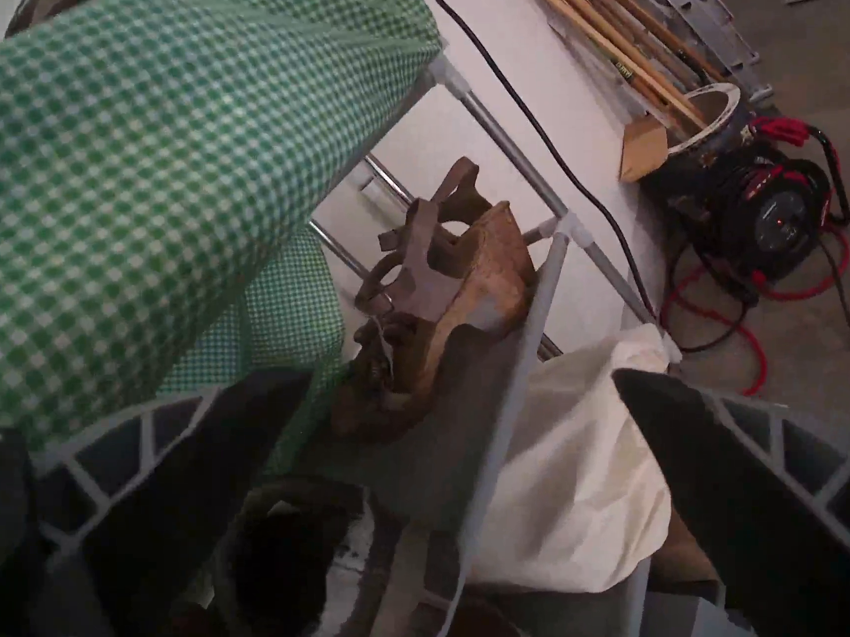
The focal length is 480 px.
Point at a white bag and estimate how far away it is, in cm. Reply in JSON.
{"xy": [577, 514], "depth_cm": 32.1}
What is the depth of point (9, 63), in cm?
11.8
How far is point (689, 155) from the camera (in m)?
1.255
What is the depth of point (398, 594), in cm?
17.2
